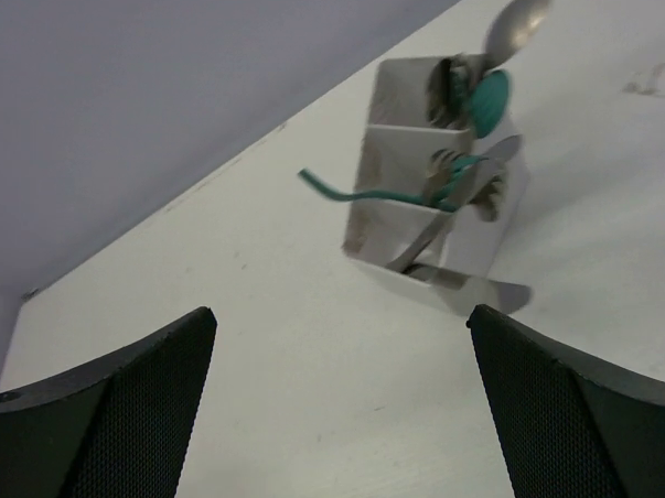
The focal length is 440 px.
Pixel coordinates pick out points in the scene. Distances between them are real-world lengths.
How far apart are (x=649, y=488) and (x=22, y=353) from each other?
93.0 cm

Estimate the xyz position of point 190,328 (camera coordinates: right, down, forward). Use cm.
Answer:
(-4.1, 2.3, 12.8)

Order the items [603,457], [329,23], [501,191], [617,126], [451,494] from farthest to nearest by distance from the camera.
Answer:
[329,23]
[617,126]
[451,494]
[501,191]
[603,457]

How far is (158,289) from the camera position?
616 mm

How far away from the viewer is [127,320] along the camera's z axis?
0.63 m

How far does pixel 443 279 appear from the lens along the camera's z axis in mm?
303

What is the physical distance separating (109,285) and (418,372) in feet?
1.80

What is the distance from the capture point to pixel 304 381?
409 mm

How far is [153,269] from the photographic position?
2.115 feet

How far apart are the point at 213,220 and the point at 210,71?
0.20 m

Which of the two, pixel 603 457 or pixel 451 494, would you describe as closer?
pixel 603 457

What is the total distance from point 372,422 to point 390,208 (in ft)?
0.58

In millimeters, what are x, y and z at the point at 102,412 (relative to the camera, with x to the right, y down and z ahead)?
(-43, 31, 82)

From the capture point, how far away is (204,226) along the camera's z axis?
62.0cm

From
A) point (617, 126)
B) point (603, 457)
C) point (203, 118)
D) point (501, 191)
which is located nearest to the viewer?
point (603, 457)

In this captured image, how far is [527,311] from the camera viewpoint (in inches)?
12.77

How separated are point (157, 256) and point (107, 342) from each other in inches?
5.55

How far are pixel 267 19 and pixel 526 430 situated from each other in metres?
0.57

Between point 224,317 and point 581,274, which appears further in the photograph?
point 224,317

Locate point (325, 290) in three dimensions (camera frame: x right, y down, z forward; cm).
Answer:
(-0.7, 4.2, 44.4)

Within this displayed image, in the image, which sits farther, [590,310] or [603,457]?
[590,310]

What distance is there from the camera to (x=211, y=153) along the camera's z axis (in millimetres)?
692

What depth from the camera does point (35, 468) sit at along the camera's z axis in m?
0.07
